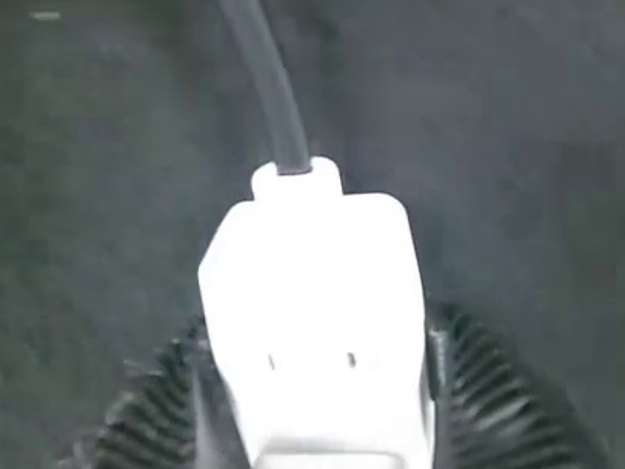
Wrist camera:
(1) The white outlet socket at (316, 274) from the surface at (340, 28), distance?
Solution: It's about 3.9 cm.
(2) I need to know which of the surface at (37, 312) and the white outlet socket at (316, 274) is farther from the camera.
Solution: The surface at (37, 312) is deeper.
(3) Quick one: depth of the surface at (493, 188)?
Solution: That's 12.3 cm.
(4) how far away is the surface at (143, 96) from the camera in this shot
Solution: Roughly 11.8 cm.
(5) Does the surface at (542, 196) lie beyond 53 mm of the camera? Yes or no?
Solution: Yes.
